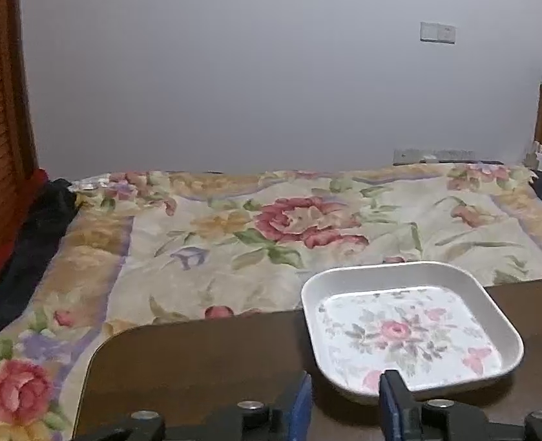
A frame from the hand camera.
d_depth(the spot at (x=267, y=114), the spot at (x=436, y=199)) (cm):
81
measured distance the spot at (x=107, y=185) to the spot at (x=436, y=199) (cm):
91
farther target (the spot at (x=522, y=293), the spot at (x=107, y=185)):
spot at (x=107, y=185)
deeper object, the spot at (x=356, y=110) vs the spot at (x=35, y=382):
spot at (x=356, y=110)
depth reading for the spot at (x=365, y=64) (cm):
203
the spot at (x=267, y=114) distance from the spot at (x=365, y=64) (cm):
49
